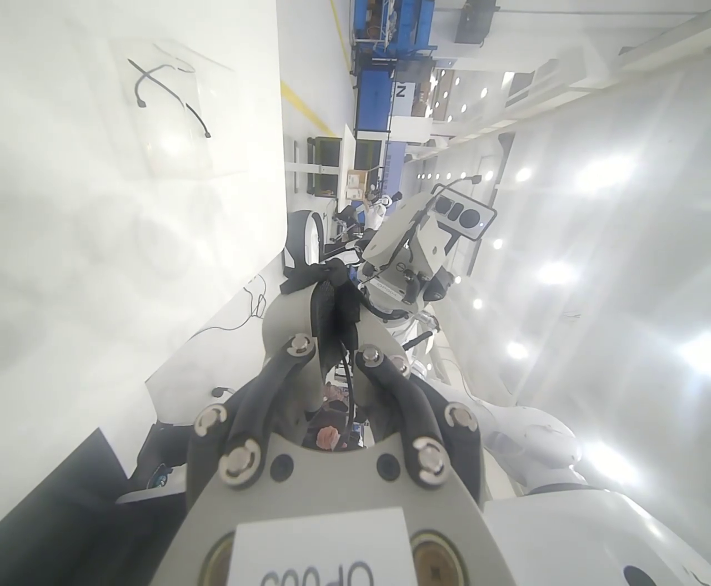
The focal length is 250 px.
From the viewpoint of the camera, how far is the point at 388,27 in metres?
4.259

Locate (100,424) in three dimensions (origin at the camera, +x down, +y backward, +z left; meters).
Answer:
(0.105, -0.196, 0.191)

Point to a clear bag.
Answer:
[165, 162]

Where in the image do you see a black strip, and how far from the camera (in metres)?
(324, 282), 0.118 metres

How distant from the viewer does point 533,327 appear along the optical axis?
4.234 metres

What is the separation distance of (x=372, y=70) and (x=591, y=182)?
418.3 centimetres

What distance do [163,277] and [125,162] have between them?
0.101 meters

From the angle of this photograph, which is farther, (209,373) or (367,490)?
(209,373)

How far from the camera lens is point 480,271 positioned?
216.68 inches

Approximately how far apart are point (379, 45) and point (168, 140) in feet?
19.854

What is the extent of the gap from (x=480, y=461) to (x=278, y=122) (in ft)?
1.867

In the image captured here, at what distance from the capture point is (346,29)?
3803 mm

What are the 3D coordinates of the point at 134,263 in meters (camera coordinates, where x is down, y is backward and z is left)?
(-0.024, -0.211, 0.177)

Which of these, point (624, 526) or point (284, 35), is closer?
point (624, 526)

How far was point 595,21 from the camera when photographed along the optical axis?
3.711 meters

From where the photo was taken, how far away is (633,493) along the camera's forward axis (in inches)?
111.09

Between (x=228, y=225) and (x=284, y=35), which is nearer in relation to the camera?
(x=228, y=225)

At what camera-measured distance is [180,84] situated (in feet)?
0.782

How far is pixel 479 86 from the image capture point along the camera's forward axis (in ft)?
17.648
